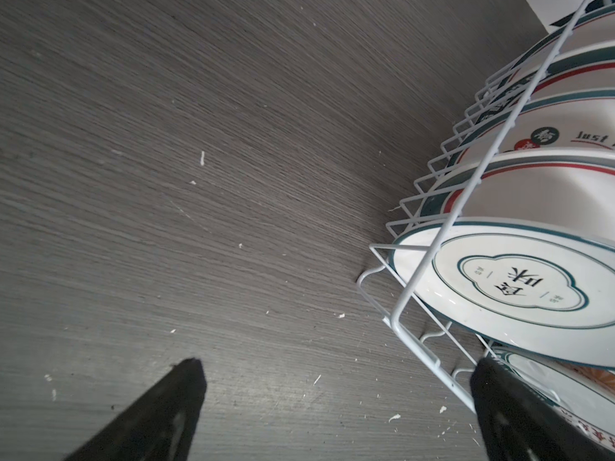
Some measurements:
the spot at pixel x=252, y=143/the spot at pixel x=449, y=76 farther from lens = The spot at pixel x=449, y=76
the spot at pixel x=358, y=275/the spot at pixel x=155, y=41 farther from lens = The spot at pixel x=358, y=275
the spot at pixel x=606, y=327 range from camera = 0.186 m
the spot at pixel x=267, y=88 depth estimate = 0.224 m
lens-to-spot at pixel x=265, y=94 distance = 0.224 m
